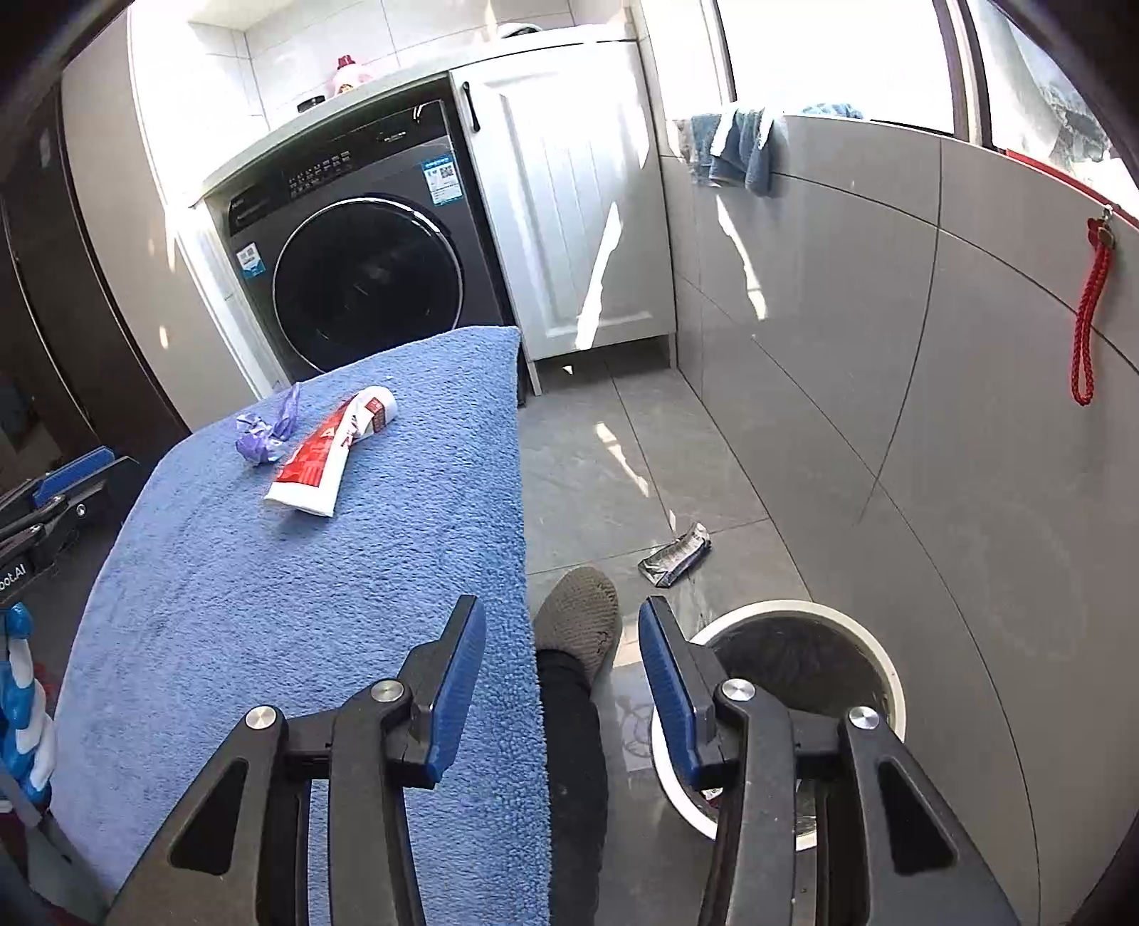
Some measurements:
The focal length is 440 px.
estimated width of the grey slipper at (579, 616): 13 cm
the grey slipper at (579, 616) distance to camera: 63 cm
